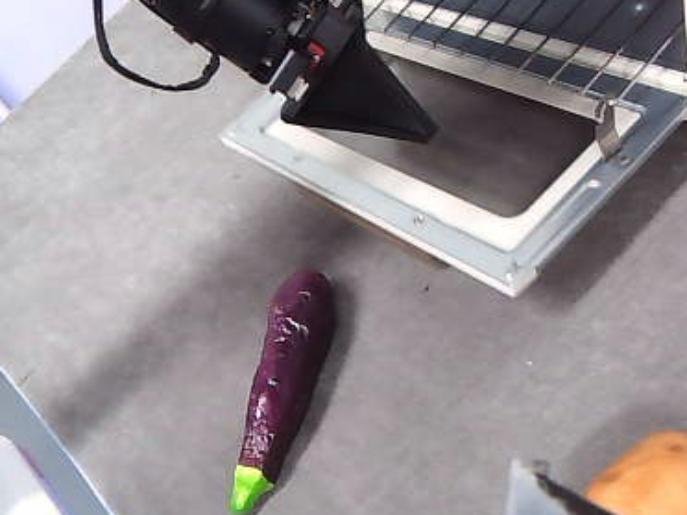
Okay, and how long is the eggplant? about 0.162 m
The eggplant: how wide? about 0.039 m
Range to the eggplant? about 0.534 m
The black cone at [379, 100] from the eggplant at [285, 360], distance? about 0.170 m
Estimate the camera's range to the black cone. about 0.468 m
